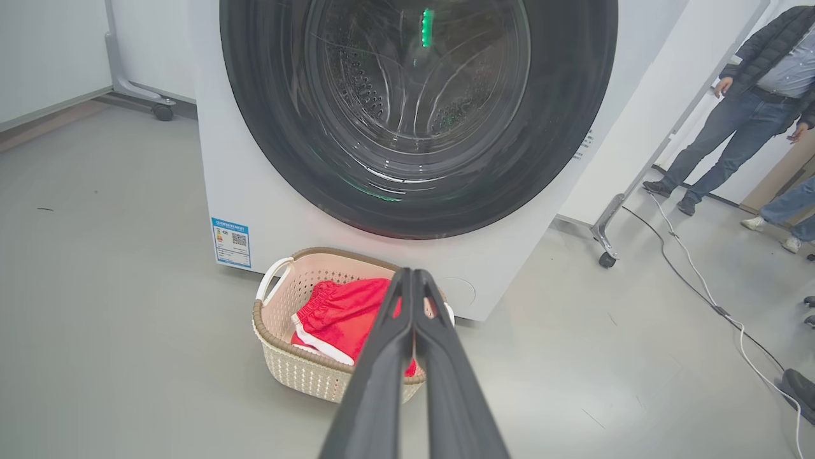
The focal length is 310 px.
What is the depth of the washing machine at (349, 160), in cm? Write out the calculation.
Physical span: about 52.6 cm
Endpoints: (203, 160), (570, 160)
Span in the image = 570 - 203 = 367 px
Depth = focal length * physical span / span in the image = 310 * 52.6 / 367 = 44.4 cm
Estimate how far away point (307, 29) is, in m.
0.365
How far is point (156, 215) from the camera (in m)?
0.656
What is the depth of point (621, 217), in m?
1.429
